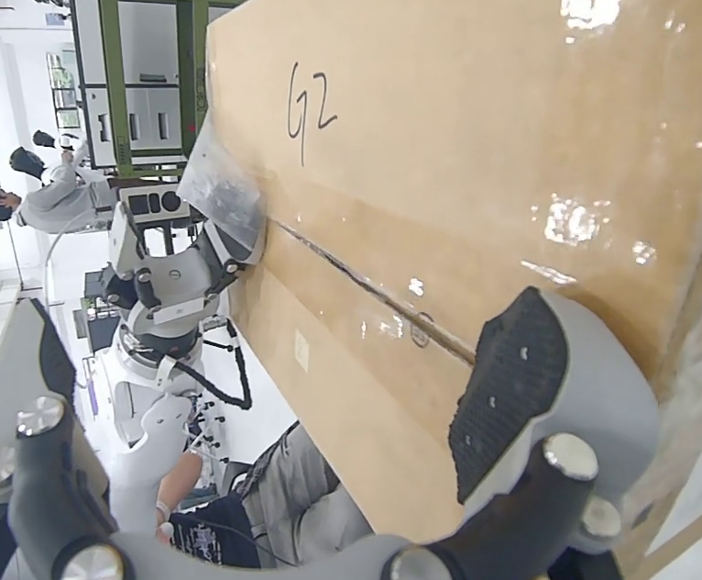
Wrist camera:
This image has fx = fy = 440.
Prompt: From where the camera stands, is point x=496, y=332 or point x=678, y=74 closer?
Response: point x=678, y=74

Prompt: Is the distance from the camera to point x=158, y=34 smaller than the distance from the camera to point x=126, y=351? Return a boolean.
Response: false

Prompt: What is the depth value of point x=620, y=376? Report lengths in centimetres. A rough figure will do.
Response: about 8 cm

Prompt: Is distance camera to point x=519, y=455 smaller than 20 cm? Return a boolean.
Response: true

